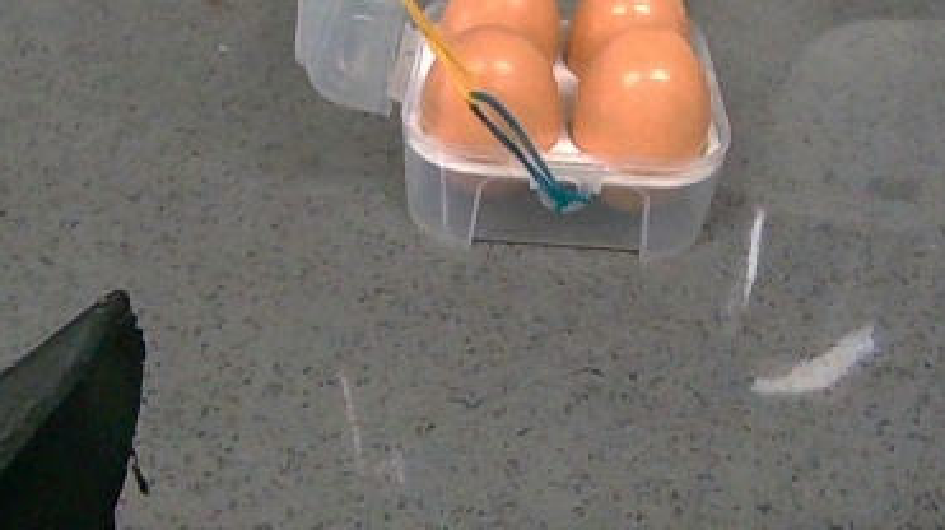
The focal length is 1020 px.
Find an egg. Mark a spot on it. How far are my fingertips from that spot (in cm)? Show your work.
Where the fingertips would meet: at (554, 331), depth ~ 10.2 cm
Egg: at (645, 90), depth ~ 29.2 cm
Forward = object depth - fingertip depth = 29.2 - 10.2 = 19.0 cm
Right of the fingertips ~ 4.3 cm
Down from the fingertips ~ -2.9 cm
Total distance = sqrt(forward**2 + right**2 + down**2) = sqrt(19.0**2 + 4.3**2 + (-2.9)**2) = 19.7 cm
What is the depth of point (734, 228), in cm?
32.6
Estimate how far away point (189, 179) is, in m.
0.333
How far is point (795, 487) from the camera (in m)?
0.243
